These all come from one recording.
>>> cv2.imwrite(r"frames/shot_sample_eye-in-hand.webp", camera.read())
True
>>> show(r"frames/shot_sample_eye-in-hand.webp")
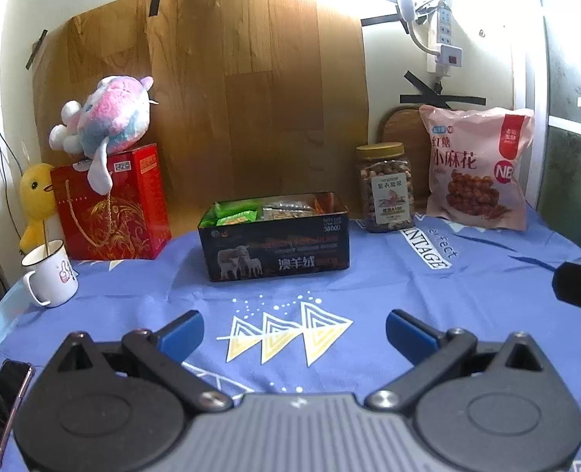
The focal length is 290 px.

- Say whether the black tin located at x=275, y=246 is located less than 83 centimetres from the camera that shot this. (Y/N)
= Y.
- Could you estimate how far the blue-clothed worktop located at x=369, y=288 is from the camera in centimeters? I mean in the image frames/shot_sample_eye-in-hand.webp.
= 35.5
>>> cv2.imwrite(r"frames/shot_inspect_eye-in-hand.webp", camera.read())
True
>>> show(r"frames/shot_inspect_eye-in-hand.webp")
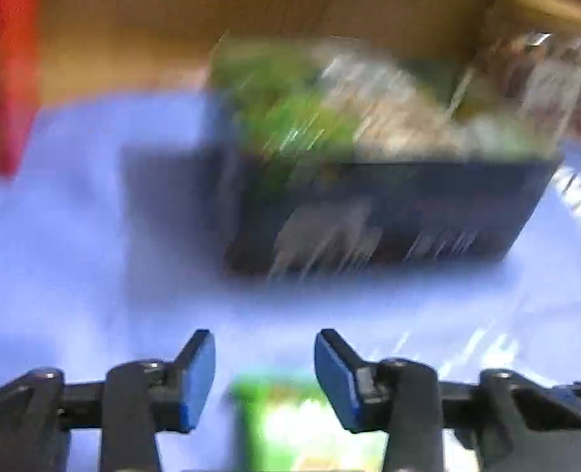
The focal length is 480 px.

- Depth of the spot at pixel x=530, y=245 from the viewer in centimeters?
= 32.2
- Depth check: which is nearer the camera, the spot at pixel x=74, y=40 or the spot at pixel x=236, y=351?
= spot at pixel x=236, y=351
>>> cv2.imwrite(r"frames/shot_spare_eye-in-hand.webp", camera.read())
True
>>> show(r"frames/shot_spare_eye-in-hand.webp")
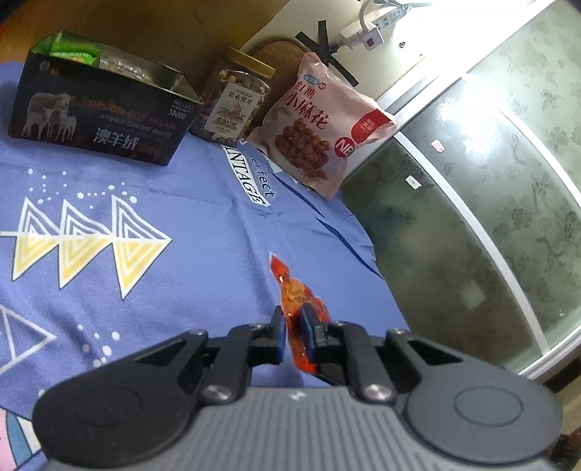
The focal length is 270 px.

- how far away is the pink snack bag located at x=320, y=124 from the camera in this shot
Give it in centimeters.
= 46.9
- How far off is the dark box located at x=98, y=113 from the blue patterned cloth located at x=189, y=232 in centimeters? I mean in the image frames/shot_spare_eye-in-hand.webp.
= 15.1
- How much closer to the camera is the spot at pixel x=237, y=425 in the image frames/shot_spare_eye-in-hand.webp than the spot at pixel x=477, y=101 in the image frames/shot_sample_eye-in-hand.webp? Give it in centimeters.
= 46.7
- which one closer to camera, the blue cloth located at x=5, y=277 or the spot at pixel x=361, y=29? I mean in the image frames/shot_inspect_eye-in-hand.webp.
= blue cloth located at x=5, y=277
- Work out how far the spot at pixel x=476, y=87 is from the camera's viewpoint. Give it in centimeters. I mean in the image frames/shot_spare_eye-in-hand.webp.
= 49.6
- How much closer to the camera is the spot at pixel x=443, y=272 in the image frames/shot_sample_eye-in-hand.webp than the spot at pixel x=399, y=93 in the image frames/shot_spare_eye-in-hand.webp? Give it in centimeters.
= 25.6
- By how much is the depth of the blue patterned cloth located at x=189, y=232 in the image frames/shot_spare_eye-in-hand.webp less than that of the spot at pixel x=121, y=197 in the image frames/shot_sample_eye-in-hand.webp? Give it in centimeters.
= 19.8
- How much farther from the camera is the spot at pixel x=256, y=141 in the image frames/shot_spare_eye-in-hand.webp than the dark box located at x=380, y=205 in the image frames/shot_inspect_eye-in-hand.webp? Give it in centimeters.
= 29.0
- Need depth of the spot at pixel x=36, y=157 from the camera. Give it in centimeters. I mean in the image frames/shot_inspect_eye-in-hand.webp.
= 27.3
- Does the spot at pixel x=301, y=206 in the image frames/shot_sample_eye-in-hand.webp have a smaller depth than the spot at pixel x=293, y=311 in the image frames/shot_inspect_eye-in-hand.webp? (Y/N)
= N.
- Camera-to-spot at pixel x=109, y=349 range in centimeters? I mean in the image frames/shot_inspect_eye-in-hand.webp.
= 19.7
